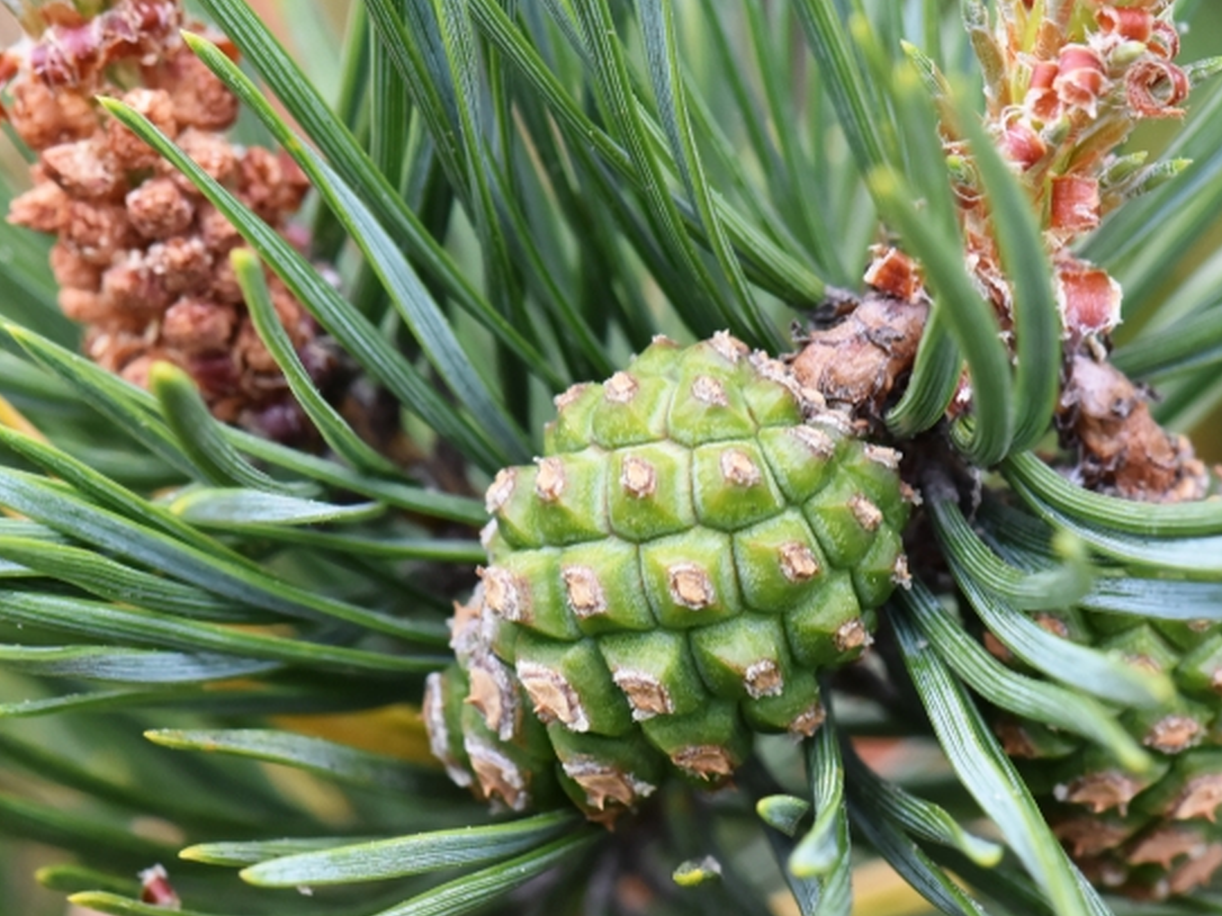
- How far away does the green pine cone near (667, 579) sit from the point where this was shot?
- It's 5.1 in away.
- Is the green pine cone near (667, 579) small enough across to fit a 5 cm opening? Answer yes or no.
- Yes
